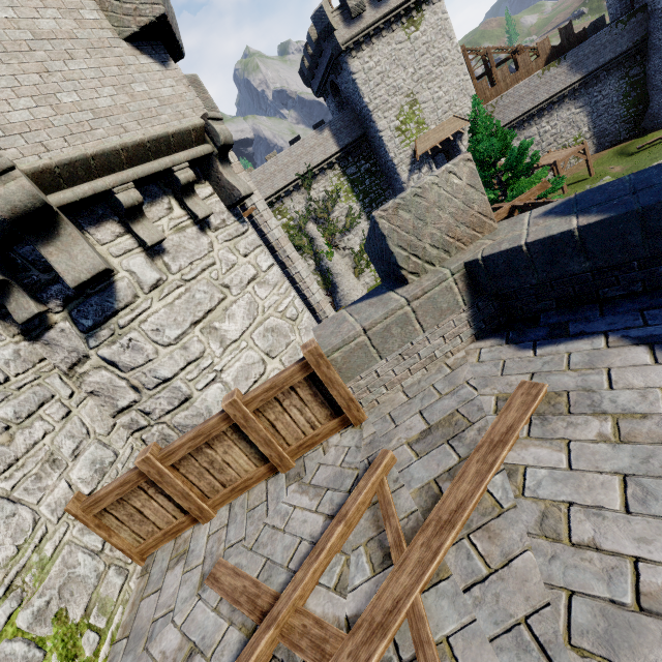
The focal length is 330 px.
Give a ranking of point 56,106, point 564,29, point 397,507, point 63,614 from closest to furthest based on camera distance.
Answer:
point 397,507 < point 63,614 < point 56,106 < point 564,29

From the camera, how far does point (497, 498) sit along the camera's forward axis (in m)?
2.56

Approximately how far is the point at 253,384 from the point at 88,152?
4.11 m

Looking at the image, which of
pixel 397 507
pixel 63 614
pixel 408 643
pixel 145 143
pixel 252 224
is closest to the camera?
pixel 408 643

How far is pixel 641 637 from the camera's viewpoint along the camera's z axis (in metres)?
1.65

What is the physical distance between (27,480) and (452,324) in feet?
16.9

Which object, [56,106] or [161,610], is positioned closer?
[161,610]

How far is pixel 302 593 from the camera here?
2.69 meters

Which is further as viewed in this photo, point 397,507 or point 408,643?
point 397,507

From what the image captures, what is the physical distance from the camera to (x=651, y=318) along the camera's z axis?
3133 millimetres

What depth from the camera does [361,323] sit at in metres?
3.97

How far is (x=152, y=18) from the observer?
4.86 metres

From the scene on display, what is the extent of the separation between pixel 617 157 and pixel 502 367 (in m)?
41.8

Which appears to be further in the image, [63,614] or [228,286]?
[228,286]

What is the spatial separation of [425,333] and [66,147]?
5032mm

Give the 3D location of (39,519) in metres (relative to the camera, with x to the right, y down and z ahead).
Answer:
(-3.07, 1.99, 3.48)

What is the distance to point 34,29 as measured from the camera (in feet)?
13.4

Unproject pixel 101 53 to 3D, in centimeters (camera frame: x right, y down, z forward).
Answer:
(-321, -389, 463)

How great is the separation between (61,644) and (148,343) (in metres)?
3.35

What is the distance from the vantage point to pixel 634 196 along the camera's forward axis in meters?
3.05

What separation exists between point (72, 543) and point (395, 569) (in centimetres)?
356

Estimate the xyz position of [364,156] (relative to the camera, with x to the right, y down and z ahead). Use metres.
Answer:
(3.36, -17.44, 33.12)

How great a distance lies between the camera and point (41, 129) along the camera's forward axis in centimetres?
397
